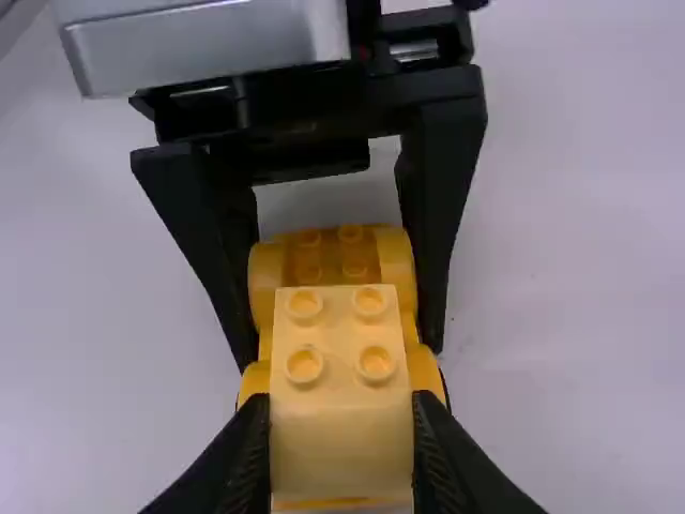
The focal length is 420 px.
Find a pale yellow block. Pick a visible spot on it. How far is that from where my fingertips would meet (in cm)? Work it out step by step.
Where the fingertips would meet: pixel (346, 415), depth ≈ 9.5 cm
Pale yellow block: pixel (340, 384), depth ≈ 9.5 cm
Ahead = object depth − fingertip depth = 9.5 − 9.5 = 0.0 cm
Right of the fingertips ≈ -0.1 cm
Down from the fingertips ≈ -0.7 cm
Total distance = √(ahead² + right² + down²) = √(0.0² + (-0.1)² + (-0.7)²) = 0.7 cm
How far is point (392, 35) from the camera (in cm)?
11.6
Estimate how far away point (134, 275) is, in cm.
18.7
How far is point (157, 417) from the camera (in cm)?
14.9
